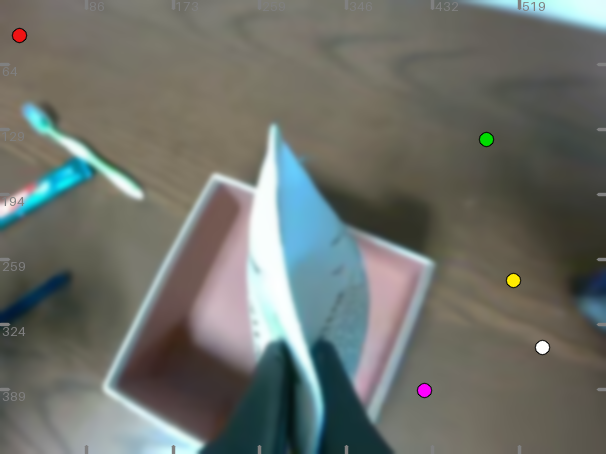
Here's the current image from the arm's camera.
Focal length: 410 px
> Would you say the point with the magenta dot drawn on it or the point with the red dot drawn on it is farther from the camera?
the point with the red dot drawn on it
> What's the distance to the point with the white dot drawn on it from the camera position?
36.7 centimeters
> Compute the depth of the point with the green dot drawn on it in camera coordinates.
42.0 centimeters
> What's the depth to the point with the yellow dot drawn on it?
38.3 centimeters
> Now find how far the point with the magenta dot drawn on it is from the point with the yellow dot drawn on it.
13.1 centimeters
